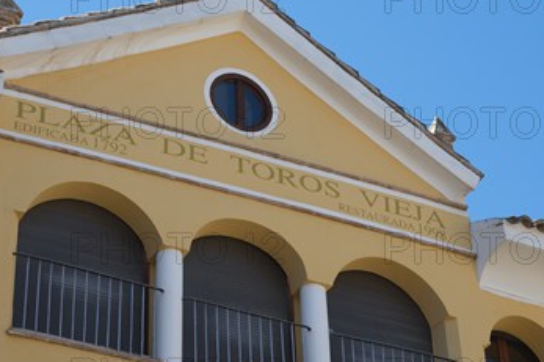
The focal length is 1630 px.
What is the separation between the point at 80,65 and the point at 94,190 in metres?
1.75

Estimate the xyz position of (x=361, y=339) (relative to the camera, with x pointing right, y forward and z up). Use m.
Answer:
(1.12, 20.44, -1.98)

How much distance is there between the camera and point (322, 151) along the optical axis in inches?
846

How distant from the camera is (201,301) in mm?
19435

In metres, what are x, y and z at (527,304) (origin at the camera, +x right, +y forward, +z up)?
(3.39, 21.77, -1.65)

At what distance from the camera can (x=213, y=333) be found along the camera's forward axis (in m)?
19.5

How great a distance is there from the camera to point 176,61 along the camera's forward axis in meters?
21.0

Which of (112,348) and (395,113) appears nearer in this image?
(112,348)

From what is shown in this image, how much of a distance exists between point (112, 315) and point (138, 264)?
909 millimetres

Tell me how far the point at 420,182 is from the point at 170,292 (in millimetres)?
4587

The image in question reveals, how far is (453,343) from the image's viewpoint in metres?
21.0

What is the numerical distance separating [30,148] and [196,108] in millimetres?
2551

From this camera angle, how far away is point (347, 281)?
21.1 metres

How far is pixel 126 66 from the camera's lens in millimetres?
20583

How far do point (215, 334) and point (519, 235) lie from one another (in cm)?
451

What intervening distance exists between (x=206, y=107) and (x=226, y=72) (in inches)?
29.9

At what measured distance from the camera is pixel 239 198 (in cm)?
2031

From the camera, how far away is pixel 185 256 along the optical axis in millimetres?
19940

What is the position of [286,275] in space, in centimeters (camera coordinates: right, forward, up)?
(18, 2060, -119)
